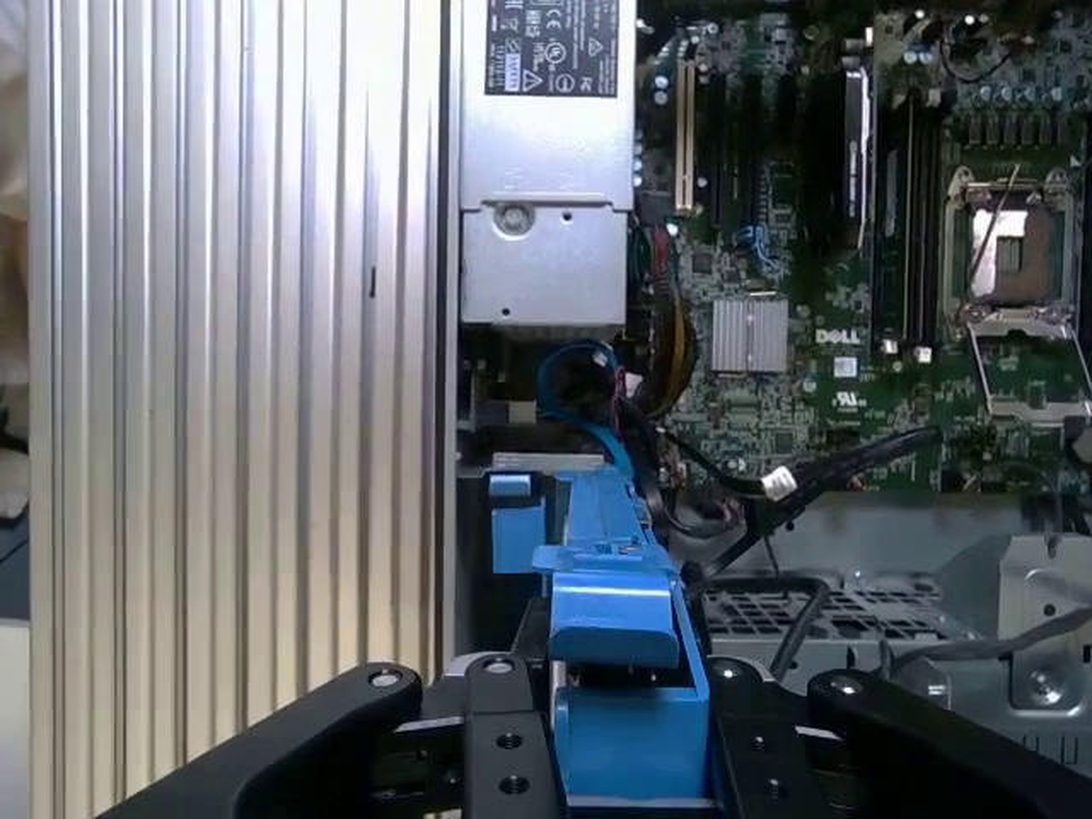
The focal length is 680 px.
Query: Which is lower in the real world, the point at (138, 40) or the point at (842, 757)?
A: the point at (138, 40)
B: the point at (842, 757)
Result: A
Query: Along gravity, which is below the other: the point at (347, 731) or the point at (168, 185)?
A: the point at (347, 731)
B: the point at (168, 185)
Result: B
